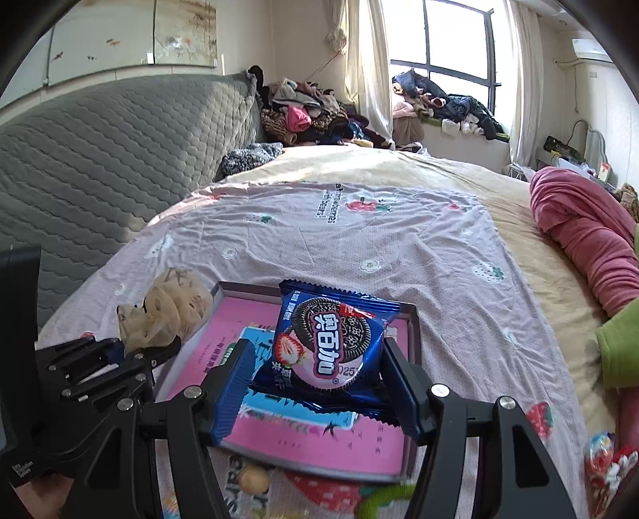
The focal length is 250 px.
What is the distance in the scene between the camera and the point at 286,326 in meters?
0.113

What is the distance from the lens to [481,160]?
1983 mm

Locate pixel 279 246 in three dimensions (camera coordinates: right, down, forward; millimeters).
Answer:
(-75, -63, 476)

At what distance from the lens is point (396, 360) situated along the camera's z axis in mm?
90

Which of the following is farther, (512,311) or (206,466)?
(512,311)

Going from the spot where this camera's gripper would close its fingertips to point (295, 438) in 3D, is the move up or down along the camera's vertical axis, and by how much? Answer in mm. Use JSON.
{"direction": "down", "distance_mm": 133}

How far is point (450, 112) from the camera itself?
183.2cm

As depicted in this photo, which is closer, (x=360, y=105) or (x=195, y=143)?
(x=195, y=143)

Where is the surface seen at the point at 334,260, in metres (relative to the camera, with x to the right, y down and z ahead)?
(0.029, -0.034, 0.435)

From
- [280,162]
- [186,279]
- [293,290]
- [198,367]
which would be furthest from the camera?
[280,162]

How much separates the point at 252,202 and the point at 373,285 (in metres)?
0.451

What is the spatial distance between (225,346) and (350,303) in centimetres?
25.6

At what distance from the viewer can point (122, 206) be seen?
0.572 metres

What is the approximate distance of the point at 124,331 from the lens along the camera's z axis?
0.459ft

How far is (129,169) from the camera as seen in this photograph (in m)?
0.572

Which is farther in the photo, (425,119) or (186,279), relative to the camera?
(425,119)

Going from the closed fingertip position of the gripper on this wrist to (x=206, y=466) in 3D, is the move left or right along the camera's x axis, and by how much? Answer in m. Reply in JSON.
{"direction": "left", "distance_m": 0.029}

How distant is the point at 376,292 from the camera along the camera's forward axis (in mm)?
366

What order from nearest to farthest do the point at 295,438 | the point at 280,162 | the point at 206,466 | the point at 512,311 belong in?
1. the point at 206,466
2. the point at 295,438
3. the point at 512,311
4. the point at 280,162

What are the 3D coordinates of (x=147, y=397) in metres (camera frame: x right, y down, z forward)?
(-0.097, 0.068, 0.103)

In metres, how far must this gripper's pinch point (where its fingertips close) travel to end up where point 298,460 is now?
0.168

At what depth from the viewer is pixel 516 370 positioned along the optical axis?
243mm

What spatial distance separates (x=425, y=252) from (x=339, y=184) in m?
0.400

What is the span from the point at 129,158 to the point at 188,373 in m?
0.755

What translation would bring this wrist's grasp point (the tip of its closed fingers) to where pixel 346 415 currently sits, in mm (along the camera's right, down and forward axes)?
(30, 114, 111)

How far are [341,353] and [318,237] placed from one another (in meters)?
0.405

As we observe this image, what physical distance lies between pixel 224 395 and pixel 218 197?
76.3 centimetres
